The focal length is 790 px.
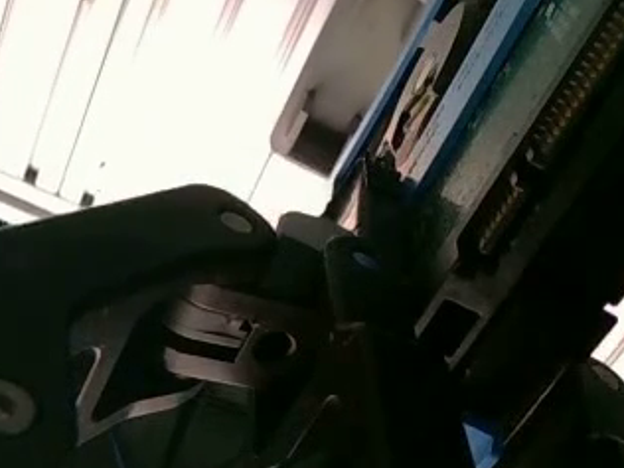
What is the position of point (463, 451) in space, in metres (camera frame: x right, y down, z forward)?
(0.017, 0.024, 0.084)

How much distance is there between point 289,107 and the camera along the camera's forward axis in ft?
1.702

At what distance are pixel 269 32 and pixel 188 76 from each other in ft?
0.199

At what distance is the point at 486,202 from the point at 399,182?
0.172ft

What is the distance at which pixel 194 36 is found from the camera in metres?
0.510

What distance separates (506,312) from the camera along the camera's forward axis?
0.115 metres

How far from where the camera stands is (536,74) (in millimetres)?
123

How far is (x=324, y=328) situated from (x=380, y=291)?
0.40 inches

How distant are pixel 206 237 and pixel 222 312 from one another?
0.011 meters

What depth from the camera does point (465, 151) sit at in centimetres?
14.2

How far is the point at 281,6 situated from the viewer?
0.496 m

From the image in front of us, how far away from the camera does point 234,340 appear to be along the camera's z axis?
113 mm

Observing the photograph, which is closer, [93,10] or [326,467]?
[326,467]

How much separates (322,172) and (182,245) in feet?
1.319

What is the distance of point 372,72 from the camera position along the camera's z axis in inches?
19.58

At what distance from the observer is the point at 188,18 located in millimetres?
506

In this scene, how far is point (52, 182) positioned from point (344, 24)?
23.1cm

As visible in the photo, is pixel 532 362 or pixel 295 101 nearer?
pixel 532 362

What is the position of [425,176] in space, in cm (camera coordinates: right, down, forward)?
(2.2, -1.1, 15.3)

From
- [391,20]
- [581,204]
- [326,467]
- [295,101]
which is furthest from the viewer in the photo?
[295,101]

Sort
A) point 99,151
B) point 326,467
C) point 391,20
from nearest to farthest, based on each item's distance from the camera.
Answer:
point 326,467
point 391,20
point 99,151

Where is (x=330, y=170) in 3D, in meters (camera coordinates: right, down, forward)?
(0.013, -0.038, 0.490)
